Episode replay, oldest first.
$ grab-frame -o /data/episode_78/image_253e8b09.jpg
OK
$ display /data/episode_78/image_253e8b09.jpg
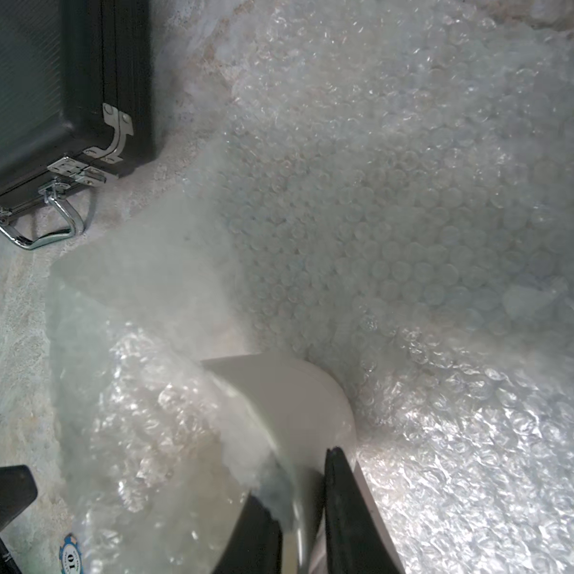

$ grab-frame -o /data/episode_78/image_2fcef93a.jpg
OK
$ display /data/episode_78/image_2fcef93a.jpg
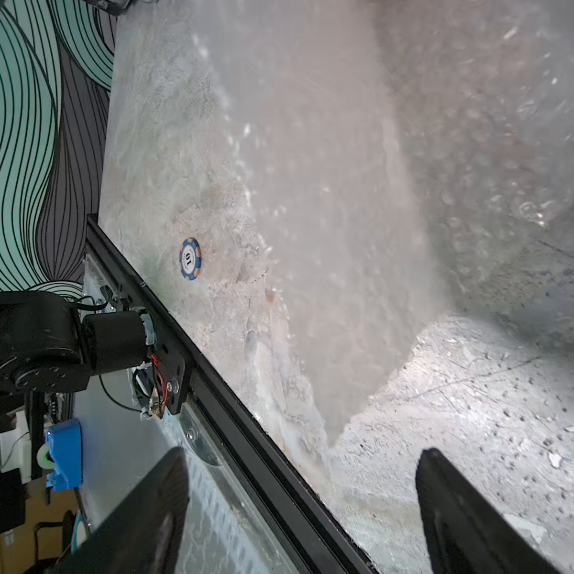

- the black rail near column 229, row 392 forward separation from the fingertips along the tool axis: 152 millimeters.
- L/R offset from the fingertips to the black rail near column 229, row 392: Left: 62 millimeters.
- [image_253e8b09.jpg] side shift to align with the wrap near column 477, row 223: Right: 86 millimeters.
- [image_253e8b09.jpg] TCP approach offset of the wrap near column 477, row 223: 91 millimeters.
